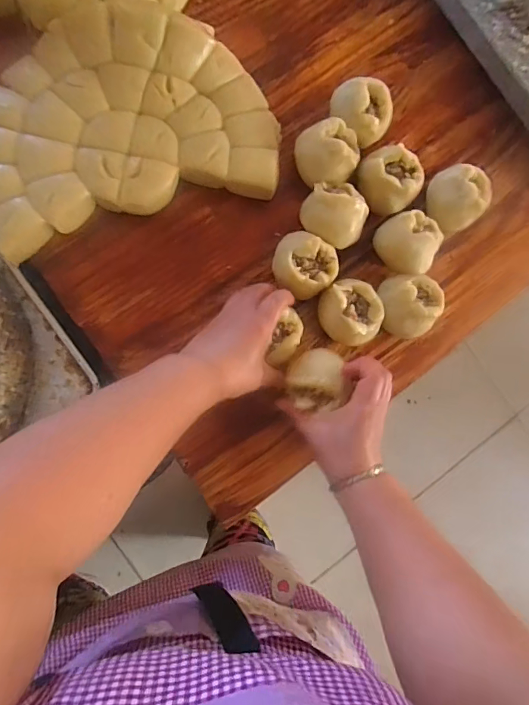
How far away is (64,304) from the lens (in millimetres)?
490

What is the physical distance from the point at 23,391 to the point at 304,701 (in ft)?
1.43

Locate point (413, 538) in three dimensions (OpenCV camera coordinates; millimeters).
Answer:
(134, 167, 388)

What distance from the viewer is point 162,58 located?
46.5 cm

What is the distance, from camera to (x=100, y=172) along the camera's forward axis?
1.532 ft

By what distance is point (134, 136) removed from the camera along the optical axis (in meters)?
0.47

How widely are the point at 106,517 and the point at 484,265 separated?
55.0cm

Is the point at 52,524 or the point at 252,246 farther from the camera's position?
the point at 252,246

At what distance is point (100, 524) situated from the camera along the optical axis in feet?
0.99

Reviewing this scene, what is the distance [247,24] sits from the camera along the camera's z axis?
0.54m

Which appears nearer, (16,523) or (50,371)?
(16,523)

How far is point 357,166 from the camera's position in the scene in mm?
518

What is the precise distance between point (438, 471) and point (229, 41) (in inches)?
51.92

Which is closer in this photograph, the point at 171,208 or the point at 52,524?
the point at 52,524

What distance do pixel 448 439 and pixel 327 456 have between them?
1093mm

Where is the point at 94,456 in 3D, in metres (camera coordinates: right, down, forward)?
(-0.118, 0.072, 0.299)

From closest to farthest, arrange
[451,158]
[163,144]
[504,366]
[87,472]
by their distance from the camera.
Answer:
[87,472] < [163,144] < [451,158] < [504,366]

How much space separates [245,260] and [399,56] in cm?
34.8

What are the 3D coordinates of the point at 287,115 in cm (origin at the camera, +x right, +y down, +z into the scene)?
(2.9, -30.0, 54.8)

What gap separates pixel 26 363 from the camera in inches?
19.93

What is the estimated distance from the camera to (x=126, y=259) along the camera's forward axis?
19.81 inches

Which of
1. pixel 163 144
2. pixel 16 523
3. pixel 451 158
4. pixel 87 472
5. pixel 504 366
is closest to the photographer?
pixel 16 523

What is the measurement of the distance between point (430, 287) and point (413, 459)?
1.04 metres
